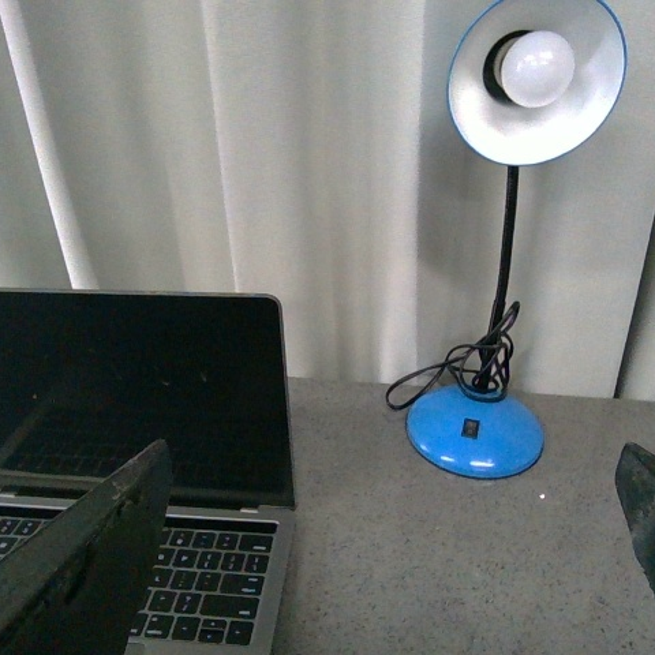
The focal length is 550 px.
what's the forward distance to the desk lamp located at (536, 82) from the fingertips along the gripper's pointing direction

32.2 centimeters.

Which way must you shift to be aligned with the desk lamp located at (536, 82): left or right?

Right.

